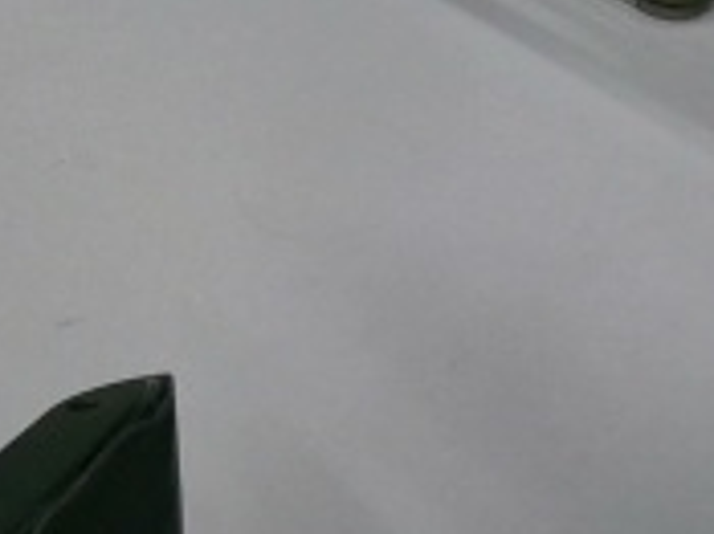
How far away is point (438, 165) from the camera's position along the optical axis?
0.188 meters

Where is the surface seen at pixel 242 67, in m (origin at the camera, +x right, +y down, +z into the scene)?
(-0.026, -0.047, 0.220)

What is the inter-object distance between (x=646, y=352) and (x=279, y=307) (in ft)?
0.219

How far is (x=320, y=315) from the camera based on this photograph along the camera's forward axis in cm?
16.4

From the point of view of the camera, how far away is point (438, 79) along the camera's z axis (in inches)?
8.20

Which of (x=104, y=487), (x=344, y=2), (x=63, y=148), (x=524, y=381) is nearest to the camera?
(x=104, y=487)

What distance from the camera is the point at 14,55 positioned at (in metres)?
0.235

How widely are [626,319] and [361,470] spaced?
0.055 meters

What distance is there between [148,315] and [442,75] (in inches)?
3.49

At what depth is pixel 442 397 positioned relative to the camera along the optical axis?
0.148m

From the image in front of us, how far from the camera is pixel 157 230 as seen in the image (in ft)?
0.605

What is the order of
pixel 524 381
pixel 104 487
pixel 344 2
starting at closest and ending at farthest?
pixel 104 487 → pixel 524 381 → pixel 344 2

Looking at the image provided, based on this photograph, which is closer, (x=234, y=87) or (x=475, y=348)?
(x=475, y=348)

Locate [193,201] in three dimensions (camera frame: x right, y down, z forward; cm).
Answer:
(-3.3, -1.3, 19.0)

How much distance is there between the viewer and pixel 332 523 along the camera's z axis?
13.4 centimetres

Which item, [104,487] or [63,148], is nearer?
[104,487]

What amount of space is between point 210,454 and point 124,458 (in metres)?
0.069

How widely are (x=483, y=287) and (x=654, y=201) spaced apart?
41 mm

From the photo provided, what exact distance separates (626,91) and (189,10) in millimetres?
114

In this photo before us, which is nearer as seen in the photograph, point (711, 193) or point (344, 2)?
point (711, 193)

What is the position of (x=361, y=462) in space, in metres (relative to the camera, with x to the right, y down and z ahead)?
(0.001, 0.032, 0.142)

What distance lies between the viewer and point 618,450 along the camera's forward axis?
136 millimetres

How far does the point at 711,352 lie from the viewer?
0.147 metres
